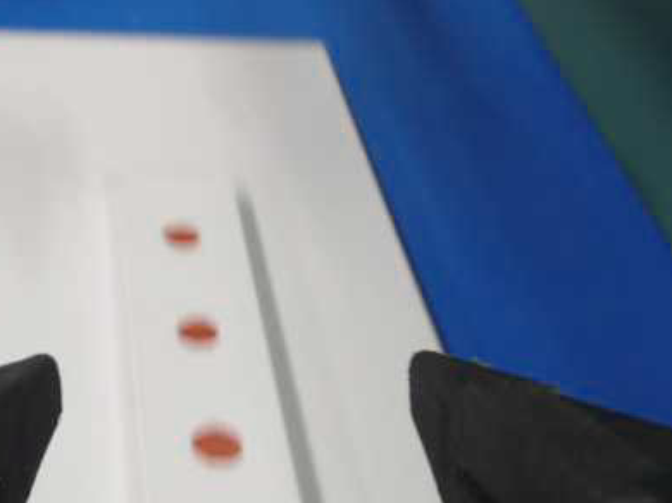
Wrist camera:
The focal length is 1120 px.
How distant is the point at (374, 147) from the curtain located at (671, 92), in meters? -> 0.166m
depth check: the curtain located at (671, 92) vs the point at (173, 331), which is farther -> The curtain located at (671, 92)
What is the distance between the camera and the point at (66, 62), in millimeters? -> 625mm
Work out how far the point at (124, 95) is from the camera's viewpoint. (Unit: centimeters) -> 61.0cm
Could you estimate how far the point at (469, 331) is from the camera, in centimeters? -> 52.3cm
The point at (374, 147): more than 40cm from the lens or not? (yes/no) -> Yes
